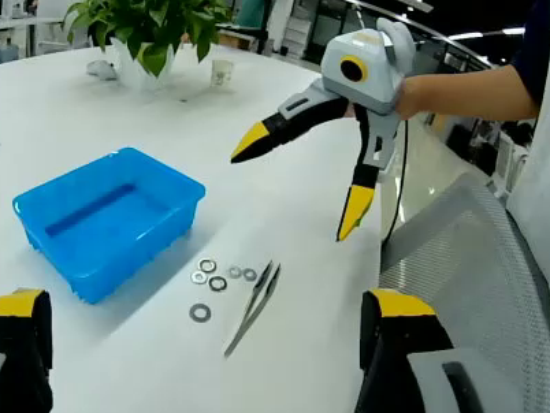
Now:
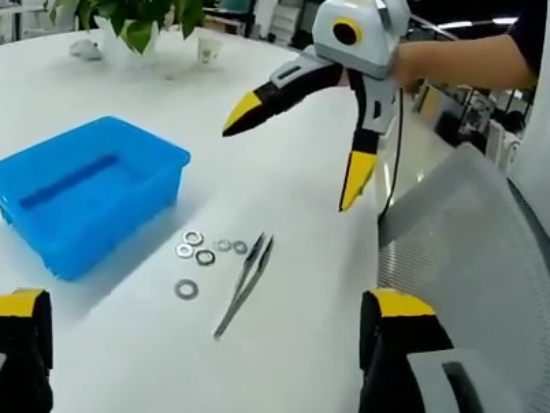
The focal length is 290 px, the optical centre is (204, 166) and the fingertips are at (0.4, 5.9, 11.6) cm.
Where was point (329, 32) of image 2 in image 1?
[336, 68]
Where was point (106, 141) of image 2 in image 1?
[124, 171]
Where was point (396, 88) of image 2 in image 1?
[399, 121]
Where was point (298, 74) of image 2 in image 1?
[306, 106]
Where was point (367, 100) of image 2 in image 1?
[369, 135]
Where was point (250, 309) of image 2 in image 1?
[258, 330]
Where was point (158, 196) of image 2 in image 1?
[174, 226]
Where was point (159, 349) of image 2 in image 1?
[175, 365]
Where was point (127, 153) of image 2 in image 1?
[145, 183]
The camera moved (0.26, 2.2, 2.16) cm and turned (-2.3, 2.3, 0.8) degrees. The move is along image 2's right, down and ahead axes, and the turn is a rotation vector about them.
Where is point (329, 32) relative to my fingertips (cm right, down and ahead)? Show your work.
Match in image 1: (336, 68)
Lens distortion: too large to triangulate
Estimated depth ≈ 21.7 cm
Right of the camera ≈ 10.9 cm
Down from the camera ≈ -11.7 cm
Offset = (right, down, depth) - fingertips = (10.9, -11.7, 21.7) - (0.4, 5.9, 11.6) = (10.5, -17.6, 10.1) cm
Is that point where the fingertips would close? no
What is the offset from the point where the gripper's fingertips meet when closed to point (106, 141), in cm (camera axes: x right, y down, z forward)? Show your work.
Match in image 1: (124, 171)
Lens distortion: small
Without the rotation = (124, 171) rotated by (2.3, -2.3, -0.8) degrees = (111, 161)
Shift in y = 161 - 141 = 20 px
Pixels from centre = 161 - 166 = -5 px
Depth = (focal length * move down - pixels from centre * move ahead) / shift = (290 * 2.2 - (-5) * 2.16) / 20 = (638 - (-10.8)) / 20 = 648.8 / 20 = 32.4 cm
Right of the camera ≈ -11.5 cm
Down from the camera ≈ -2.9 cm
Offset = (right, down, depth) - fingertips = (-11.5, -2.9, 32.4) - (0.4, 5.9, 11.6) = (-11.9, -8.8, 20.8) cm
Is that point where the fingertips would close? no
